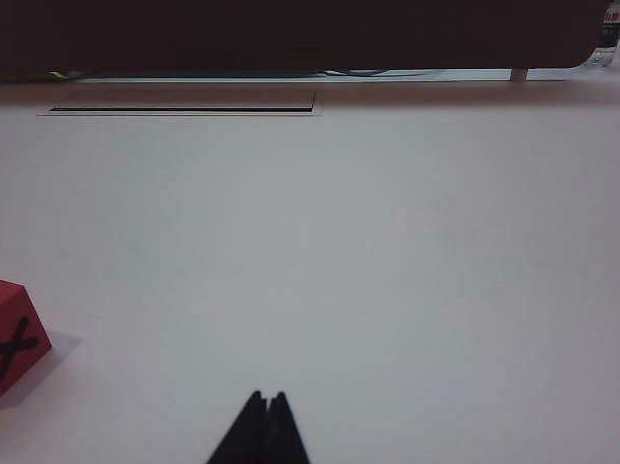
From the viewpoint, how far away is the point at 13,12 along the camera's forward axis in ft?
2.31

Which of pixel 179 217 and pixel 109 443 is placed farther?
pixel 179 217

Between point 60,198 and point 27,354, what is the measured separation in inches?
8.72

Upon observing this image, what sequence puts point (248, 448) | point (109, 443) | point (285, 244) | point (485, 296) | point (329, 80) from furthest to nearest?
point (329, 80) → point (285, 244) → point (485, 296) → point (109, 443) → point (248, 448)

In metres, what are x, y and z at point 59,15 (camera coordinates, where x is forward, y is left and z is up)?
(0.704, 0.375, 0.324)

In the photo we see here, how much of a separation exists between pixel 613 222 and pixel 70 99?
72.1 centimetres

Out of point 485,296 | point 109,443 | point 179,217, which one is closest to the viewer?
point 109,443

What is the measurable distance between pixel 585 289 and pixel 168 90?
0.65m

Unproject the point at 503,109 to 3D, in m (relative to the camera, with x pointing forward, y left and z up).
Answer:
(0.650, -0.268, 0.170)

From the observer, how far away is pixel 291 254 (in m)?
0.37

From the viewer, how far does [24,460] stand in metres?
0.23

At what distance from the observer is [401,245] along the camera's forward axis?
0.38 m

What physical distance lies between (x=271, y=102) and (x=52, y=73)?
39.1cm

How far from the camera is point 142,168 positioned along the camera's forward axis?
0.51m

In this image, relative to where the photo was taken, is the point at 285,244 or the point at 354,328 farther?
the point at 285,244

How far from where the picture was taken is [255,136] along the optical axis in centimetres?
58.1

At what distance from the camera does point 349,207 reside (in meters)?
0.43

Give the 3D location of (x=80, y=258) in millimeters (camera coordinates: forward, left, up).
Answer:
(373, 181, -21)

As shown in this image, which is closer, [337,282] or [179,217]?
[337,282]

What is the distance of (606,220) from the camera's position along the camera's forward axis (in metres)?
0.41

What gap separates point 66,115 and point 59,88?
14.0 centimetres

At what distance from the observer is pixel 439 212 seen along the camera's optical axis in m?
0.42

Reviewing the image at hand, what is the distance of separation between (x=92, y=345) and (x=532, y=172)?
0.44 metres
